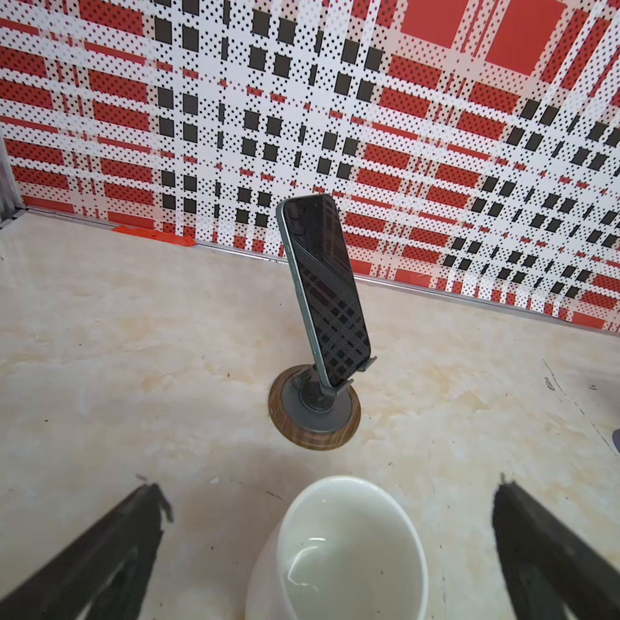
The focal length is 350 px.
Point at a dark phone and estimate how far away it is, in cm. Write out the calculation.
Location: (314, 235)
Edges: (303, 197), (348, 377)
Size in pixels = √((348 − 303)² + (377 − 197)²) = 186 px
True size ≈ 14.5 cm
Depth = focal length × true size / size in pixels = 350 × 14.5 / 186 = 27.3 cm
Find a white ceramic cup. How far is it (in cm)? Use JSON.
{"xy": [342, 560], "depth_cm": 23.8}
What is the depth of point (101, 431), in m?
0.282
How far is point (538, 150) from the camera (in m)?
0.509
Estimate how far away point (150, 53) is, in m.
0.422
